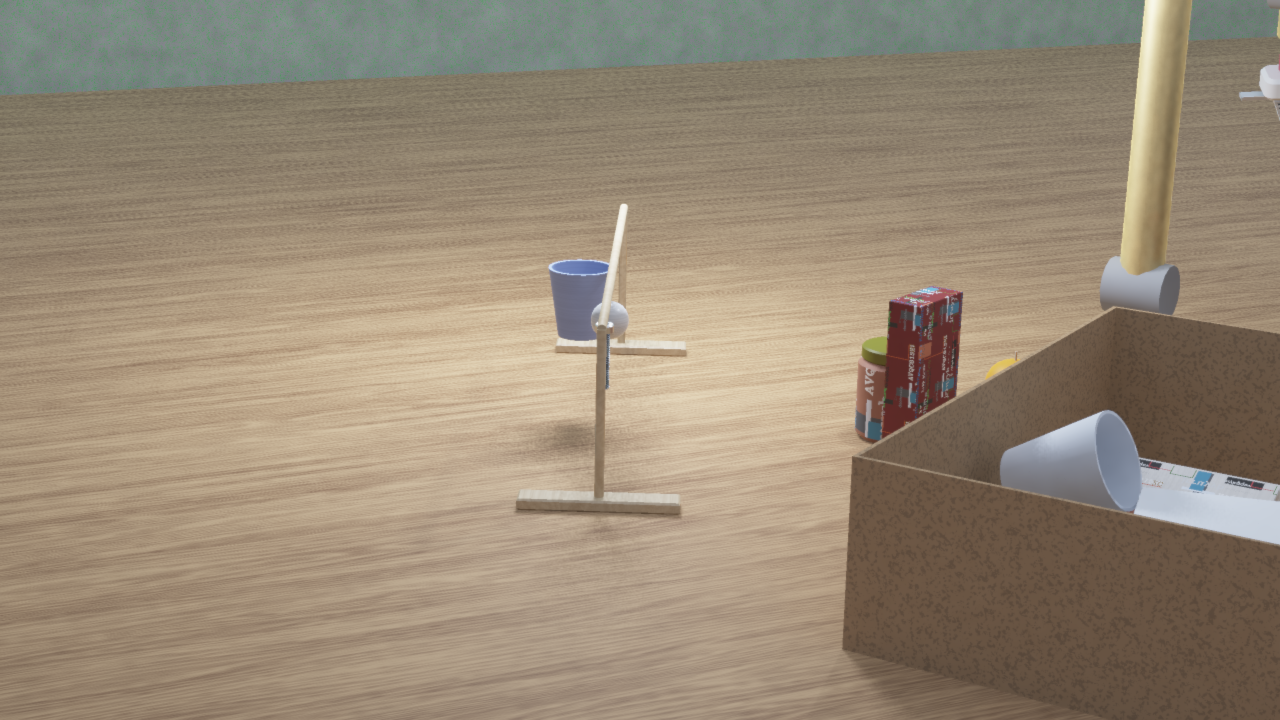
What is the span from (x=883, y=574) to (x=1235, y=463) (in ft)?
1.99

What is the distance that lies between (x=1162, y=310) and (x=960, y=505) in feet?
2.76

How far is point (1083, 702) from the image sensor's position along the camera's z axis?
1.67 metres

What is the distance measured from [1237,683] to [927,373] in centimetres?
63.4

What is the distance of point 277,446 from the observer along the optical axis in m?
2.26

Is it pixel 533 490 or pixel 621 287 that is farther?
pixel 621 287

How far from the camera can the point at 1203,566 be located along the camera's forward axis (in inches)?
62.66

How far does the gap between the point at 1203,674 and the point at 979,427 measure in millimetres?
397

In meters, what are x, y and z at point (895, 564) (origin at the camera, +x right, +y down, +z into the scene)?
(0.208, 0.166, 1.734)

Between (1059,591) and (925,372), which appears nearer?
(1059,591)

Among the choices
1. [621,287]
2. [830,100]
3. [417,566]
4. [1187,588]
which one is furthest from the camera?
[830,100]

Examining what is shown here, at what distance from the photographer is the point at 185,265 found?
3.01 metres

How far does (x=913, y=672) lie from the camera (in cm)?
173.9

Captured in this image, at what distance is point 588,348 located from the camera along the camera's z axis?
103.09 inches

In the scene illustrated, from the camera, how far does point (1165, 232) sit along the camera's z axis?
243.2cm

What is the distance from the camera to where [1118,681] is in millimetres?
1650

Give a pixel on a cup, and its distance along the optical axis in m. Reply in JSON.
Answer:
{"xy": [577, 296], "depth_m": 2.300}

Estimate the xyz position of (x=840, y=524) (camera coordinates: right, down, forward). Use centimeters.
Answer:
(19.4, 15.9, 206.6)
